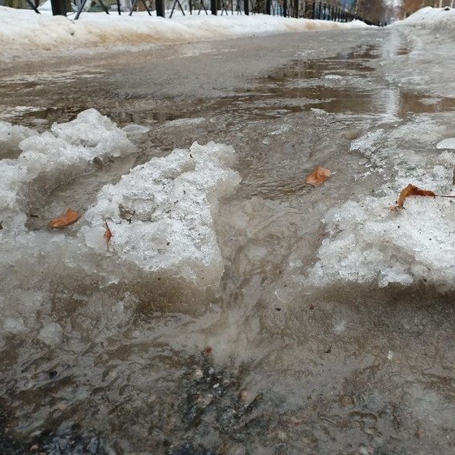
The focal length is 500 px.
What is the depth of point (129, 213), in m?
0.47
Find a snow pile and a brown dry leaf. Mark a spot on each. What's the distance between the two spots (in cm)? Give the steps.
Snow pile: pixel (166, 214), depth: about 45.7 cm
Brown dry leaf: pixel (416, 193), depth: about 45.8 cm
Difference in the image plane: about 23.0 cm
Depth difference = 45.8 - 45.7 = 0.1 cm
Straight-line distance = sqrt(difference in the image plane^2 + depth difference^2) = sqrt(23.0^2 + 0.1^2) = 23.0 cm
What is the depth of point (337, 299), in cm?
37.5
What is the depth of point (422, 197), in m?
0.45
